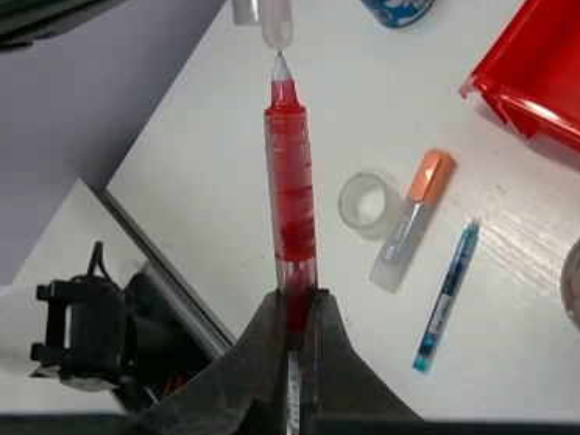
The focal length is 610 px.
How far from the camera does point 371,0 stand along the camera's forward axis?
53.0 cm

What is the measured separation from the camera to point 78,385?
51.3 cm

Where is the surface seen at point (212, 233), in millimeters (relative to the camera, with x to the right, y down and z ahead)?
(-77, 16, 626)

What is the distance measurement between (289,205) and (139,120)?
70.7cm

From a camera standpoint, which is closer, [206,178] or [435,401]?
[435,401]

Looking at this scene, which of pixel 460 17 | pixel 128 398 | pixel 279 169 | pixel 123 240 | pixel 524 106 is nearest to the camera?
pixel 279 169

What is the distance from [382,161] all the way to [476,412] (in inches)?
8.69

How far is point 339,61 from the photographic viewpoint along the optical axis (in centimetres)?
59.3

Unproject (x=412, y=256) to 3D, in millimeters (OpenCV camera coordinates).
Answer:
(97, 31, 481)

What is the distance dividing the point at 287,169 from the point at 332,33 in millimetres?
512

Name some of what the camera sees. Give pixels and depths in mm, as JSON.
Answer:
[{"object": "red pen", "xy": [289, 180], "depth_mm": 131}]

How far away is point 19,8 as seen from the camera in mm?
120

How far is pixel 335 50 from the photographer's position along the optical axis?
23.63 inches

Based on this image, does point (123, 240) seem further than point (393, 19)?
Yes

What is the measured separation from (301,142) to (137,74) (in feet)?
2.250

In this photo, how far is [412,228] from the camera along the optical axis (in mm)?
480

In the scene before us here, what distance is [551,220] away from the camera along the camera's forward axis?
0.423 m

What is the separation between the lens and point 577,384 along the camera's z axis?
0.381 meters
